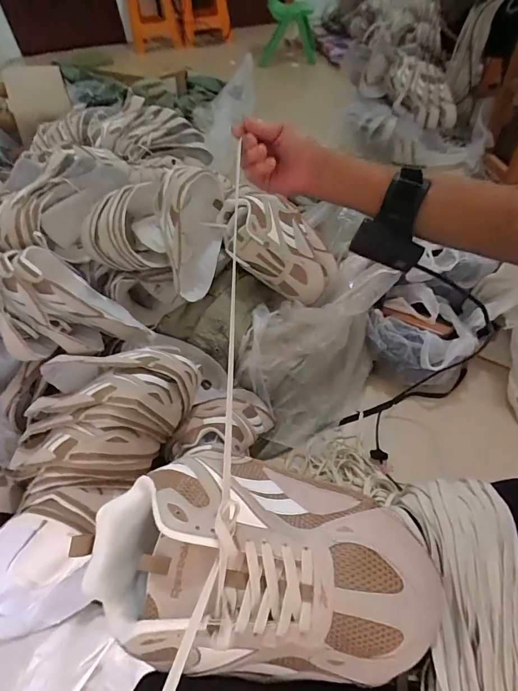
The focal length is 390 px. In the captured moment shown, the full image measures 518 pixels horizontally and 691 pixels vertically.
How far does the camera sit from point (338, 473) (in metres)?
0.746

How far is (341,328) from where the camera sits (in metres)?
0.806

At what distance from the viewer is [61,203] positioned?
0.822 metres

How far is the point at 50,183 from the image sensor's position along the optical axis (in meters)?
0.753

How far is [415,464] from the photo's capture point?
2.745 ft

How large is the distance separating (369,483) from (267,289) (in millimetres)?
462

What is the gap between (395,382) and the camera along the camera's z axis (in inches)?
33.60

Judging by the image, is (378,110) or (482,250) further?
(378,110)

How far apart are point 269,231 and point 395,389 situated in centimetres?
43.8

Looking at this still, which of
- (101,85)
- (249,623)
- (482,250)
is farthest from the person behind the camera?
(101,85)

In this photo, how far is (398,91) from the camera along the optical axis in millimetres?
1633

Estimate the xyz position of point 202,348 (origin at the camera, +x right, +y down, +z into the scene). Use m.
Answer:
(-0.121, 0.005, 0.821)

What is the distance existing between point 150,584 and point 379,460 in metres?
0.568

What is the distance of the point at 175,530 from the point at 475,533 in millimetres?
249

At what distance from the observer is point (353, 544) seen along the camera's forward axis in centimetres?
28.8

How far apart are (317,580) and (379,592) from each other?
0.142ft

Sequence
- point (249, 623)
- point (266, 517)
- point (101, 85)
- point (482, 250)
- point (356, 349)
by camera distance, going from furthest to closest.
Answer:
point (101, 85) > point (356, 349) > point (482, 250) > point (266, 517) > point (249, 623)

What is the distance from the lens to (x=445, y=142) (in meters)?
1.679

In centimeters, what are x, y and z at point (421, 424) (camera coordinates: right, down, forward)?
(35.0, 17.1, 83.0)

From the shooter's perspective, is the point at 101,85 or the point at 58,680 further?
the point at 101,85

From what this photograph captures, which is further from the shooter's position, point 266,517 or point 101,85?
point 101,85

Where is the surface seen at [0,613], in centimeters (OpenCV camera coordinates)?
(-40.7, 42.3, 60.8)

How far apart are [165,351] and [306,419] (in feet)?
1.062
